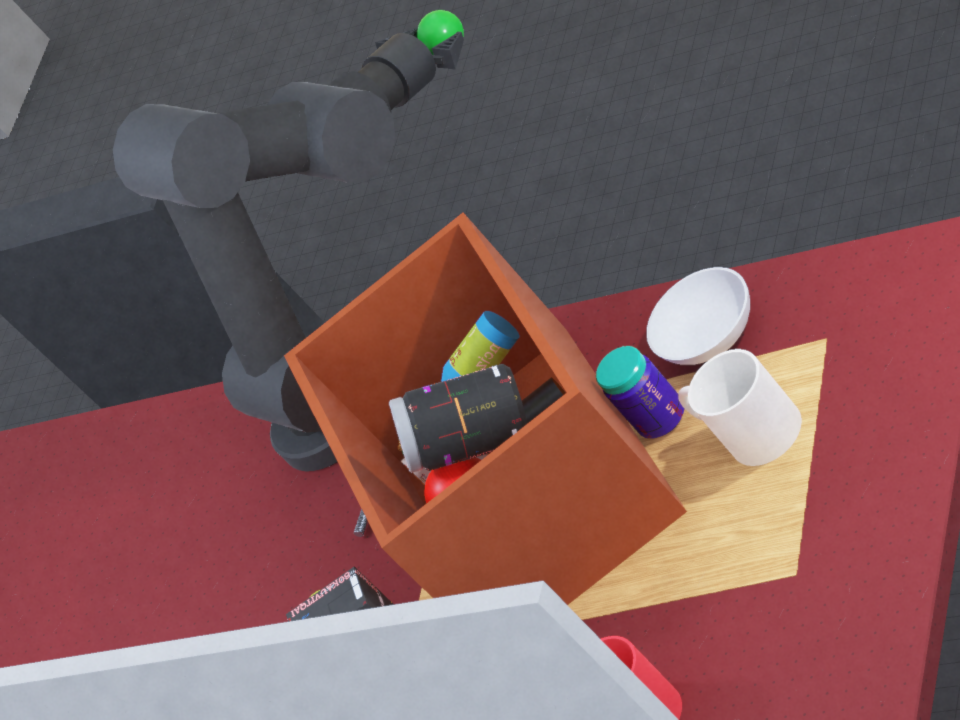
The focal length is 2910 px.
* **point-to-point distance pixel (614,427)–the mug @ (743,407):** 0.14 m
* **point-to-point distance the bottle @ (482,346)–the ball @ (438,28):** 0.51 m
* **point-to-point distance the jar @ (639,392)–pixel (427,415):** 0.25 m
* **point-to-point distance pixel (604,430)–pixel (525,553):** 0.16 m
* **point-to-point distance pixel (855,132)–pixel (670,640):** 1.65 m
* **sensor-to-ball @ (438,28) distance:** 3.52 m
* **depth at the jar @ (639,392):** 3.13 m
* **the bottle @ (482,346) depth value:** 3.18 m
